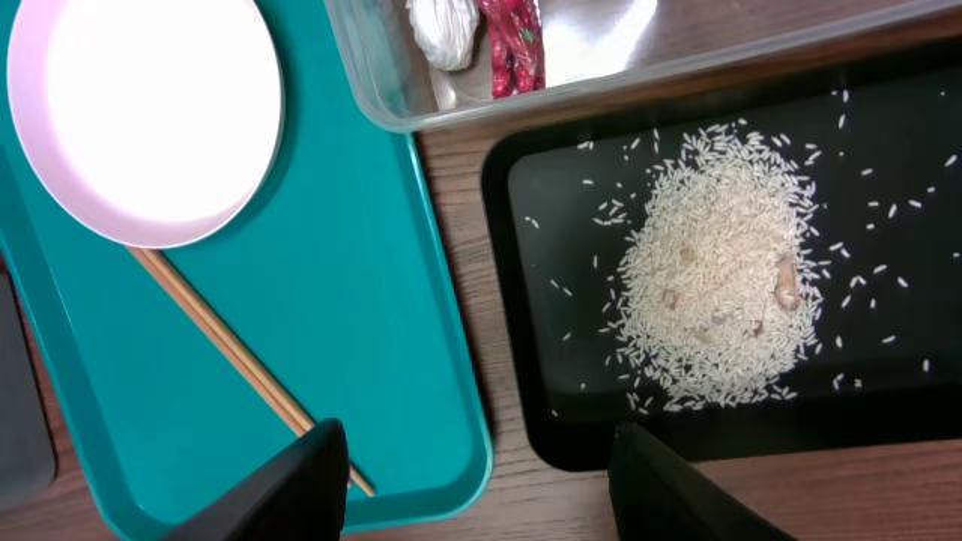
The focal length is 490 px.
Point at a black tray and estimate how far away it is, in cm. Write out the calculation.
Pixel: (899, 137)
Edge pixels: (719, 91), (751, 455)
Size in the image = √((751 - 719)² + (455 - 91)²) = 365 px
Physical size ≈ 19.6 cm
Depth = focal length · physical size / size in the image = 490 · 19.6 / 365 = 26.3 cm
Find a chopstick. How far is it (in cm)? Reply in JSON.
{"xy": [281, 403], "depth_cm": 32.8}
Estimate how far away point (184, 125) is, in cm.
30.8
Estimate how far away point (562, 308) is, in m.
0.292
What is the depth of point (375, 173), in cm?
29.9
